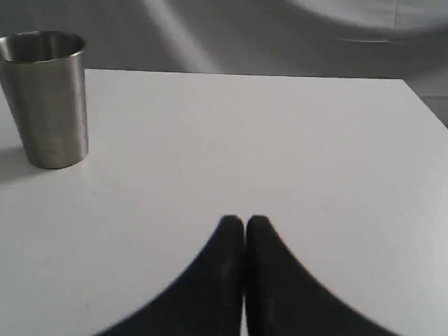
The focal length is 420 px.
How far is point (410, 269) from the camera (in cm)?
36.6
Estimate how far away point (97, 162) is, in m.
0.449
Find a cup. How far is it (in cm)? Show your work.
Pixel: (45, 97)
Edges: (34, 31), (38, 167)
Size in pixels = √((38 − 34)² + (167 − 31)²) = 136 px
Physical size ≈ 13.9 cm
Distance = focal length × physical size / size in pixels = 420 × 13.9 / 136 = 42.9 cm
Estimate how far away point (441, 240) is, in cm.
40.4
